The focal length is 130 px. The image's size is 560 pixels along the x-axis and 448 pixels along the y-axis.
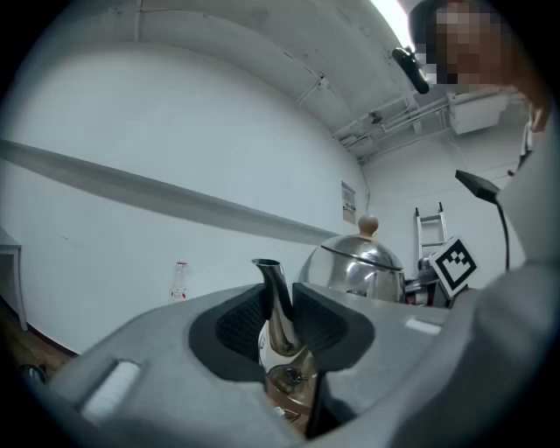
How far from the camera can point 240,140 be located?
2.790ft

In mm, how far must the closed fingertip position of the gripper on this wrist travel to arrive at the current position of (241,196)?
785

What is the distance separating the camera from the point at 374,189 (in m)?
1.96

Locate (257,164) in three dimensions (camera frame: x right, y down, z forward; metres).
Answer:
(-0.166, -0.427, 0.913)

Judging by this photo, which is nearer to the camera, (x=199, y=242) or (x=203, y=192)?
(x=203, y=192)

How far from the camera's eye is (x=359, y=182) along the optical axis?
1.94m

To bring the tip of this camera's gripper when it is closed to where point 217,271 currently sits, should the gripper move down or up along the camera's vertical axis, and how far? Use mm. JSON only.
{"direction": "down", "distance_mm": 280}

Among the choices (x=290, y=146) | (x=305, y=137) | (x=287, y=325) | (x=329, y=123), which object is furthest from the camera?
(x=329, y=123)

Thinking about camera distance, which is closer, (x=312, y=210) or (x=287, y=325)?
(x=287, y=325)

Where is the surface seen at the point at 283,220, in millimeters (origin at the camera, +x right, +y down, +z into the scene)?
(29, -24, 1057)

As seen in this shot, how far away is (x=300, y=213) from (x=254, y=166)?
51.9 centimetres

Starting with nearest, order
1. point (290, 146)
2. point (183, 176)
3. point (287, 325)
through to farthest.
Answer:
point (287, 325)
point (183, 176)
point (290, 146)

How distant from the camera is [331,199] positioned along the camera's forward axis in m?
1.38

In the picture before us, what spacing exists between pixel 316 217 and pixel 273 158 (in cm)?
64.1

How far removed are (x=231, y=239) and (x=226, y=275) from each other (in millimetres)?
257

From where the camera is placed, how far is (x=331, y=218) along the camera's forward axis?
1.34 metres

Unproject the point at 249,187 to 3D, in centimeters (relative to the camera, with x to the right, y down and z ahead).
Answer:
(-20.5, -23.8, 85.8)

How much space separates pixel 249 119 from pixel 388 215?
2.23 m

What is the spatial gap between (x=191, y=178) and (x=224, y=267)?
60.8 cm

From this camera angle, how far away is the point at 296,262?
3.924 ft

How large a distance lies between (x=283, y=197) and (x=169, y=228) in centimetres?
82.7

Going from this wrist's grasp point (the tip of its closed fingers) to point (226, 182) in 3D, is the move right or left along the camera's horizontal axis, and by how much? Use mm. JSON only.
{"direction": "left", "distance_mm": 345}

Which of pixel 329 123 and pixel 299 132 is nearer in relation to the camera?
pixel 299 132

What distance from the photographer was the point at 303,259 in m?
1.25

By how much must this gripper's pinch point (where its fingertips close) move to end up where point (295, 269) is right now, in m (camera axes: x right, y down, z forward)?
(0.131, 0.376, 1.075)

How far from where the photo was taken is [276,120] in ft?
3.54

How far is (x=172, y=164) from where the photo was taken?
1.935 ft
